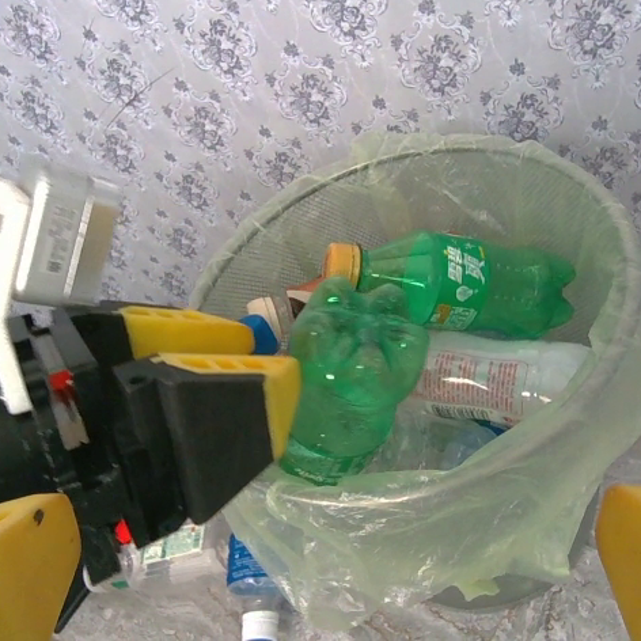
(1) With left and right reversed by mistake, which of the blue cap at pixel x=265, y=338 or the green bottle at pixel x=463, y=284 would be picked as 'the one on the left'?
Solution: the green bottle
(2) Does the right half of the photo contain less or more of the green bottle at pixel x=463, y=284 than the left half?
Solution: more
